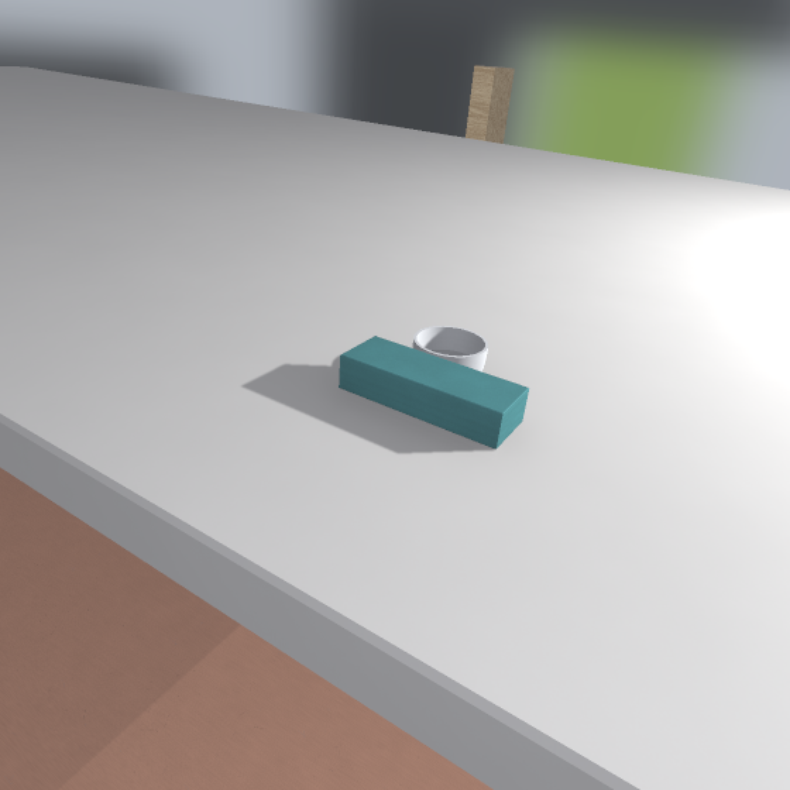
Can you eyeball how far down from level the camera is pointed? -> about 29°
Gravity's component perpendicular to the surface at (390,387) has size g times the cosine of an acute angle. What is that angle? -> about 90°
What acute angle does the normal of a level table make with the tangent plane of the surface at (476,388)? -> about 90°
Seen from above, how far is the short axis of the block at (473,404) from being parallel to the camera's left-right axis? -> about 60°
